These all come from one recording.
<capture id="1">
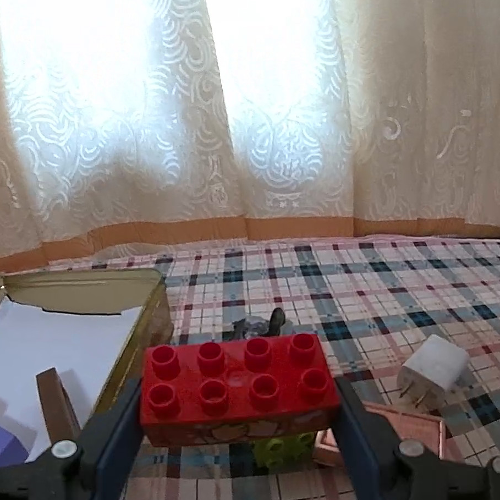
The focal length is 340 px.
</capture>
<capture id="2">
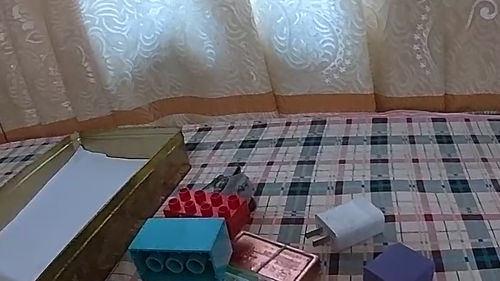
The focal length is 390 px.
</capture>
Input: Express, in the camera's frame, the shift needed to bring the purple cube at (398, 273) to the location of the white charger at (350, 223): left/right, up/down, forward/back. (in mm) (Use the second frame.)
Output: Left: 27 mm, up: 30 mm and forward: 52 mm
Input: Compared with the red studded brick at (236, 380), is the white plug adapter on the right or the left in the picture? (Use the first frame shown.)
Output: Right
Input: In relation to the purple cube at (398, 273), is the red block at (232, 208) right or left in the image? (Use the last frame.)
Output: Left
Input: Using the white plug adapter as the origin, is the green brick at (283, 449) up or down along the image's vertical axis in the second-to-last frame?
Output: Down
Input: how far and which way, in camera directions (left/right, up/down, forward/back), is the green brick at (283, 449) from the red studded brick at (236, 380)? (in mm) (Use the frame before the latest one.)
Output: Right: 24 mm, down: 51 mm and forward: 54 mm
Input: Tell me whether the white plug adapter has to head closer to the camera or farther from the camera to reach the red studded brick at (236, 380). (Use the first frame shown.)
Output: Closer
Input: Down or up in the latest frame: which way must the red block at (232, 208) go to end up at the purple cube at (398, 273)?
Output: Down
